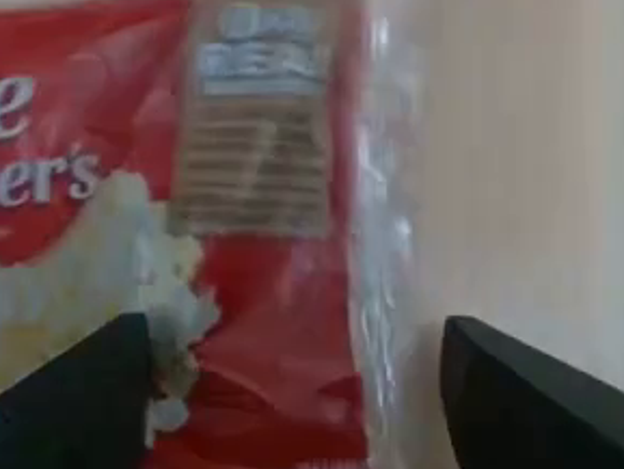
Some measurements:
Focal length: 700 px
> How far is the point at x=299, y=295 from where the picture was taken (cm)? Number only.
10.5
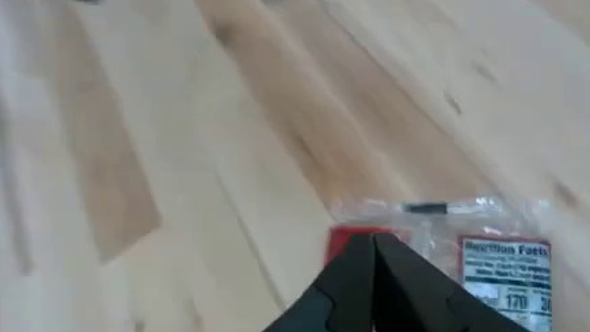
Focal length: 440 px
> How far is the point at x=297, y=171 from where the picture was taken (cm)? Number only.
24.9
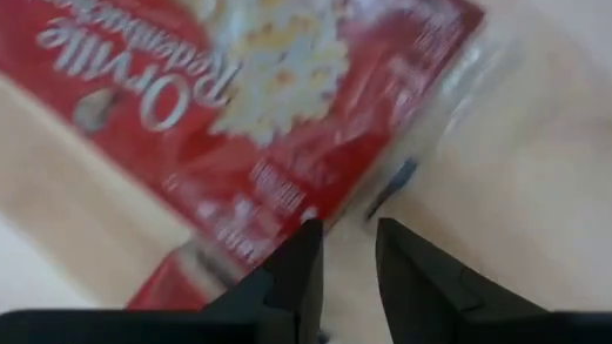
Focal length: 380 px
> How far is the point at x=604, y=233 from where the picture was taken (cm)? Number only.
12.3
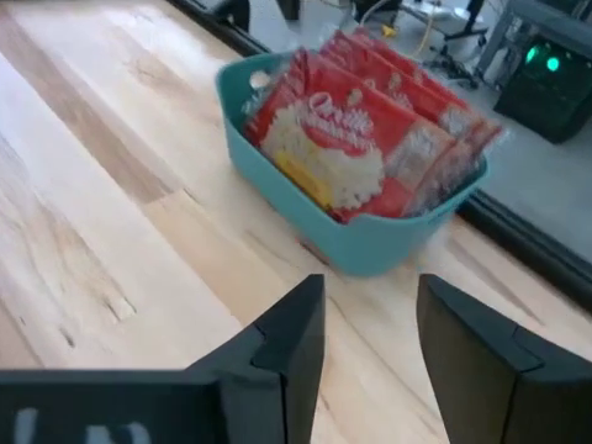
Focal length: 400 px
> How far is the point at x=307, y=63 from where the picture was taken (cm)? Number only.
30.9
